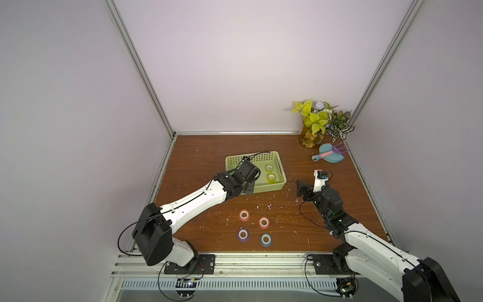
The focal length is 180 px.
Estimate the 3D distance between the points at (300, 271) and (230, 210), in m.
0.388
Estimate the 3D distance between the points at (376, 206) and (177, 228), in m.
0.995
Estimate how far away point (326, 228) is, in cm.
64.3
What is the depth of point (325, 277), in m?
0.726
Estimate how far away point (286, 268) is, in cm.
74.3
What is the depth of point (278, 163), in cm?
100.1
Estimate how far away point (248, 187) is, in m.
0.738
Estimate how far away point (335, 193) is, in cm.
63.8
